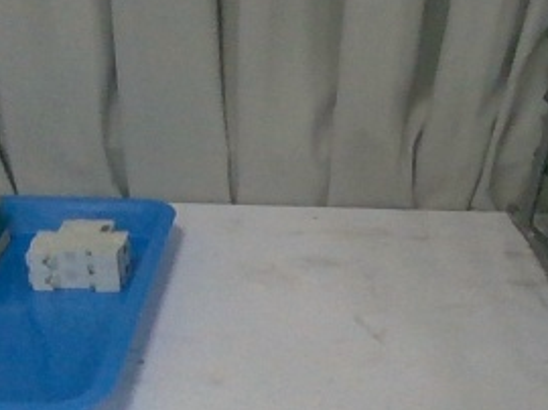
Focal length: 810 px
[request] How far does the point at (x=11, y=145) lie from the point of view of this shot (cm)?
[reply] about 77.1 cm
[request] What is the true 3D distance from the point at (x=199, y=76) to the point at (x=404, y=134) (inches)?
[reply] about 7.6 in
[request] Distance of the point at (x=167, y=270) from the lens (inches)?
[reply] about 27.4 in
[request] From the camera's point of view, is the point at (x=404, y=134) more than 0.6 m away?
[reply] yes
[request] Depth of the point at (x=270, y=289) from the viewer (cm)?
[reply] about 66.8 cm
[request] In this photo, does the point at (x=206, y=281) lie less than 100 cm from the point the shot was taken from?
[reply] yes
